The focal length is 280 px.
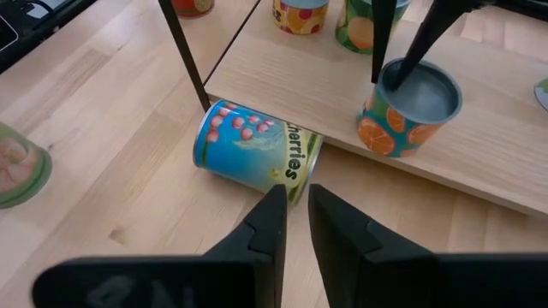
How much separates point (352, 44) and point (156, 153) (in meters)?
0.237

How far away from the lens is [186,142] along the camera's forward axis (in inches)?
11.60

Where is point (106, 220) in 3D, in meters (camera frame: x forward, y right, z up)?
(0.253, -0.153, -0.060)

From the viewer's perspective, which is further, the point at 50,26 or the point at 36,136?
the point at 50,26

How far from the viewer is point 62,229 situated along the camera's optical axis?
247 mm

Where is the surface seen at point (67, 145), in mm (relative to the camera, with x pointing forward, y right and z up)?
(285, -213, 9)

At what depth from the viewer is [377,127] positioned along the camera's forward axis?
23.0 cm

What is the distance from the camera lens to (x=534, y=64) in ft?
1.027

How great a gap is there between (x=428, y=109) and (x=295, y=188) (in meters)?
0.118

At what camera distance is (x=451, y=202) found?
281mm

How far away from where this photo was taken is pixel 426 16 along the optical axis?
0.624ft

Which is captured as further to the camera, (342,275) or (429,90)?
(429,90)

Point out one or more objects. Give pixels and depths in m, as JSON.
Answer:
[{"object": "shelf", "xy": [479, 154], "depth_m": 0.256}]

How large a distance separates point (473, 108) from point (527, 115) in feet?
0.183

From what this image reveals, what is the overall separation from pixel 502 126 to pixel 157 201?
342mm

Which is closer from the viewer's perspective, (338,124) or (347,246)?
(347,246)

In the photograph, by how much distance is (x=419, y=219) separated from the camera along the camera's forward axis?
10.65 inches

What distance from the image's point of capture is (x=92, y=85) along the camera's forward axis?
32.2 centimetres
